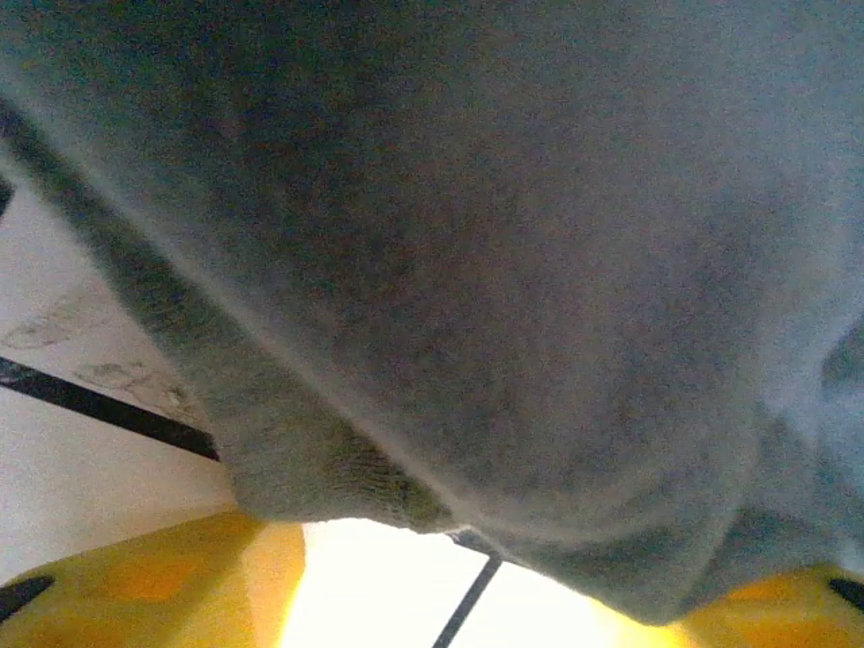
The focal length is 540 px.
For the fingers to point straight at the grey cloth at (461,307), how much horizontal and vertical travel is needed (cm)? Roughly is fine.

Translate 0 centimeters to the right and 4 centimeters up.

